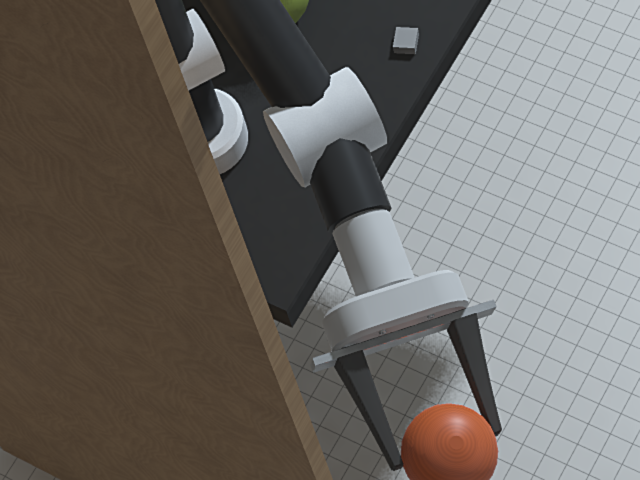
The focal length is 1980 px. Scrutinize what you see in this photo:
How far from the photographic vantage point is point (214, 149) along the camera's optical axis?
1.736 meters

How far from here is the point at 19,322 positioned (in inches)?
77.95

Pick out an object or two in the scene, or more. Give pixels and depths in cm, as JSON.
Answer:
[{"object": "block", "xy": [406, 40], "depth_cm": 179.2}]

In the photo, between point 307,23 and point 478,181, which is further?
point 478,181

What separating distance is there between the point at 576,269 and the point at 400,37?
2.751ft

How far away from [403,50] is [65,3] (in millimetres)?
581

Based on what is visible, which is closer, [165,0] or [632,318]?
[165,0]

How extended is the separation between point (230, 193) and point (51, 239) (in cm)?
16.6

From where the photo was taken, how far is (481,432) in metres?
1.268

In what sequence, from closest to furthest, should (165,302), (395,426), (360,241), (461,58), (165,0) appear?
1. (360,241)
2. (165,0)
3. (165,302)
4. (395,426)
5. (461,58)

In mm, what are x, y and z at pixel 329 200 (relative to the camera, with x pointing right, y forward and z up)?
(6, 1324, 26)

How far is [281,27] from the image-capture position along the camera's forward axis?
1.328m

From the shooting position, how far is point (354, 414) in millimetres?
2508

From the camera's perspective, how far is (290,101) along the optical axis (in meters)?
1.331

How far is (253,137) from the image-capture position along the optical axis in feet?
5.833

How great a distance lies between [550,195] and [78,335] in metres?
0.903

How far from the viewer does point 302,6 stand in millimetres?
1792

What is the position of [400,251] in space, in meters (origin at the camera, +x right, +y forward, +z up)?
(0.054, 1.318, -0.008)
